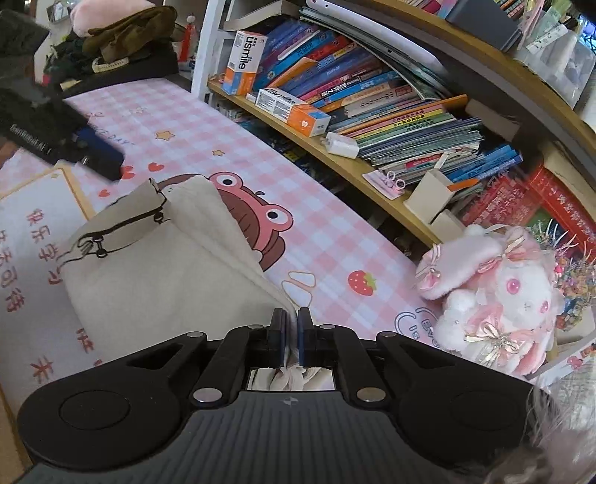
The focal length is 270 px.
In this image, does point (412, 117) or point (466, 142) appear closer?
point (466, 142)

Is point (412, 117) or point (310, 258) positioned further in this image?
point (412, 117)

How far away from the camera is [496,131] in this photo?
333 millimetres

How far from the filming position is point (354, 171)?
1.424ft

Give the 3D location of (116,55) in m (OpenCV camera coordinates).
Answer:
(-0.436, -0.488, 0.475)

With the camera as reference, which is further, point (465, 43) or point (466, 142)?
point (466, 142)

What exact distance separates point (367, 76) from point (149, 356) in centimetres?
47.8

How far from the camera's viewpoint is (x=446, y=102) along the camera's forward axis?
0.33m

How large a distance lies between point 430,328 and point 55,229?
48.1 centimetres

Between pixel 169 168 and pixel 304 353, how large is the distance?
1.186 feet

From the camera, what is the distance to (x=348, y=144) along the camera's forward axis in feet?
1.44

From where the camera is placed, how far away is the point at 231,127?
497 millimetres

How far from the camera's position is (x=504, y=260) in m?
0.25

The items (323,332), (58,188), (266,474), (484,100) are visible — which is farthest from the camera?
(484,100)

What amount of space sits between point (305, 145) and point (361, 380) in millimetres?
448

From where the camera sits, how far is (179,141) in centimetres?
41.7

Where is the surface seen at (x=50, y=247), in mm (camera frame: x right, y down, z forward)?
(-267, 0, 226)

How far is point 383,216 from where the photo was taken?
439 mm

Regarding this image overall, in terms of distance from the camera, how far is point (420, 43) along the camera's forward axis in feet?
1.07

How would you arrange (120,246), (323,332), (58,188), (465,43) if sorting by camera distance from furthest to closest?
1. (58,188)
2. (465,43)
3. (120,246)
4. (323,332)

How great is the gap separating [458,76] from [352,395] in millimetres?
492

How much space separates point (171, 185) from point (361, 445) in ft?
1.20

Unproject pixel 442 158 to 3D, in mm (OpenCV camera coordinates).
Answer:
(243, -140, 372)
